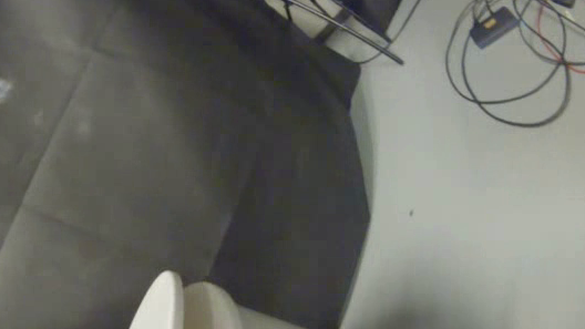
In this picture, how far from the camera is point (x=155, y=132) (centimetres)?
62.5 centimetres
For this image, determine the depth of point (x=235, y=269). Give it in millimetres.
645 millimetres
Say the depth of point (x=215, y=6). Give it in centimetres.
80.3 centimetres
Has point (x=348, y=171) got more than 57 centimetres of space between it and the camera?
yes
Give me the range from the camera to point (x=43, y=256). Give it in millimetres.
487 millimetres
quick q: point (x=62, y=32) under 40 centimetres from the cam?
no
